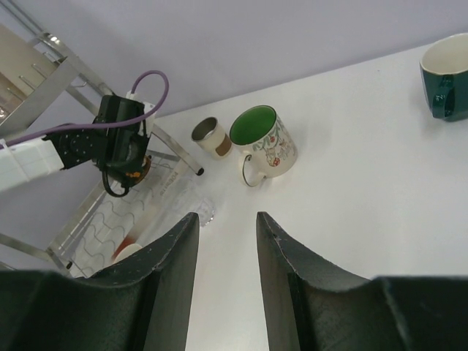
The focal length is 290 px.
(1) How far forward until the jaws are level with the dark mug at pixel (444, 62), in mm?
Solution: 313 millimeters
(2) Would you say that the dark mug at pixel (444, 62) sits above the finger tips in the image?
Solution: yep
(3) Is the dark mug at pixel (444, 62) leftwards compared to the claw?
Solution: nope
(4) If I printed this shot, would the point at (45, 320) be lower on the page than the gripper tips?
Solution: yep
